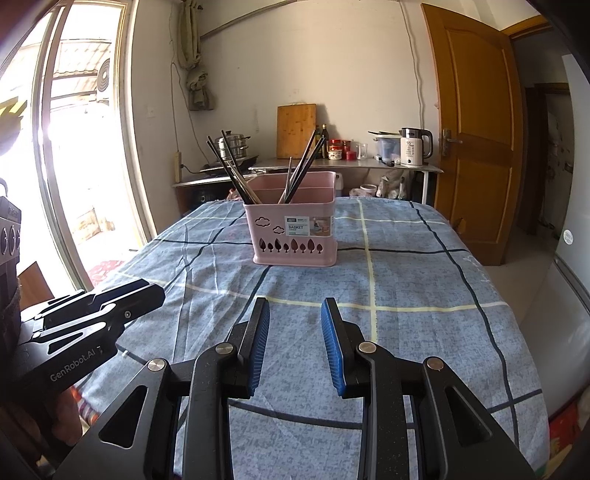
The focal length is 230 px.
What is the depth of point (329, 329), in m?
0.096
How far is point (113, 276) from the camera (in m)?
0.387
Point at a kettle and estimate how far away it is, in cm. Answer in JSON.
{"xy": [412, 145], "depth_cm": 107.6}
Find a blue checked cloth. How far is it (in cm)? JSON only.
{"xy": [404, 277], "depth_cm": 31.7}
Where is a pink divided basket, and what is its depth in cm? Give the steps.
Position in the image: (294, 234)
Opposite edges: (247, 220), (333, 219)
Size in pixels = √((333 - 247)² + (220 - 219)²) = 86 px
True size ≈ 14.0 cm
Distance from the camera = focal length × true size / size in pixels = 230 × 14.0 / 86 = 37.4 cm
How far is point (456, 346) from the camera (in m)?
0.194
